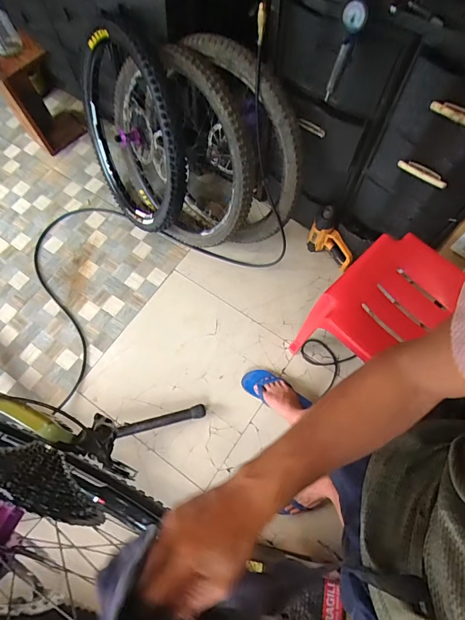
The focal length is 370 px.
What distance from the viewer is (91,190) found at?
1.669m

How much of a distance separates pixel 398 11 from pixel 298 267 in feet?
2.836

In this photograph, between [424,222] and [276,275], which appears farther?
[276,275]

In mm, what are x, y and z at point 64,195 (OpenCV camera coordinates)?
(-745, -511, 1648)

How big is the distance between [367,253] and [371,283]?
0.270ft

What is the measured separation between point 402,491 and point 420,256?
78.1 cm

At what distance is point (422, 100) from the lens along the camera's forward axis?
806 mm

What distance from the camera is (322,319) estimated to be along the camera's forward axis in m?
1.016

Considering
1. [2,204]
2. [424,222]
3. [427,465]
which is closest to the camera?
[427,465]

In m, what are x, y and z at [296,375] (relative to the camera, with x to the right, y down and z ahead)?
(0.233, 0.235, 1.344)

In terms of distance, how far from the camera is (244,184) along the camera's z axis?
1.152 m

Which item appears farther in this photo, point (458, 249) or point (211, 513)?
point (458, 249)

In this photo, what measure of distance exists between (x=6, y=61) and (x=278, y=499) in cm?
181.5

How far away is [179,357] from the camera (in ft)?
4.560

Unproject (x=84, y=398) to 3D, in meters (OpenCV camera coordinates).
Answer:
(-0.540, 0.322, 1.351)

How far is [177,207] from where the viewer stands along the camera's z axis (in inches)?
50.44

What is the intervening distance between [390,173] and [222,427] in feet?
3.187

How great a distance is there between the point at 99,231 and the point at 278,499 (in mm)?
1465

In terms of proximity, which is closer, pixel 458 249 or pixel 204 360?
pixel 458 249

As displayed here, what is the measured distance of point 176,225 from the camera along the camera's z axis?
1.517m

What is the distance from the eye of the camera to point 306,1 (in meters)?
0.907

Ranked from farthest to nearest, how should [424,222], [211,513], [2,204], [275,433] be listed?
1. [2,204]
2. [275,433]
3. [424,222]
4. [211,513]

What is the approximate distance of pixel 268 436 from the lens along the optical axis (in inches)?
50.66
